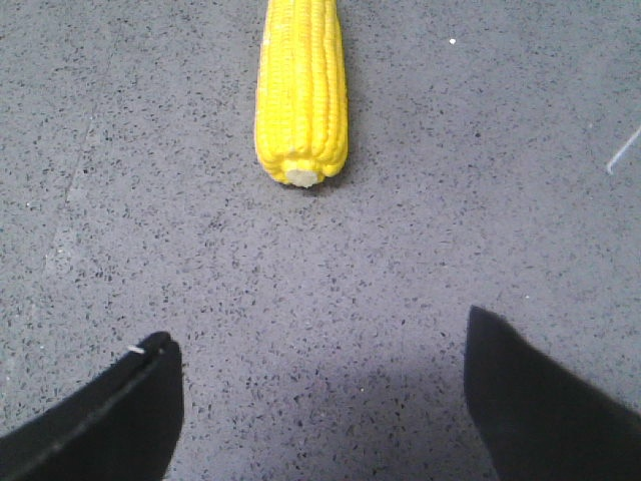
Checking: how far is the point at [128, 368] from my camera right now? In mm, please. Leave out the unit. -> 94
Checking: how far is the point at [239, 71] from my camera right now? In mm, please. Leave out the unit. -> 325
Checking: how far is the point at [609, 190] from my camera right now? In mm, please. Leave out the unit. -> 293
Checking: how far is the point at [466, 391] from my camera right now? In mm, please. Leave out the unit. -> 119
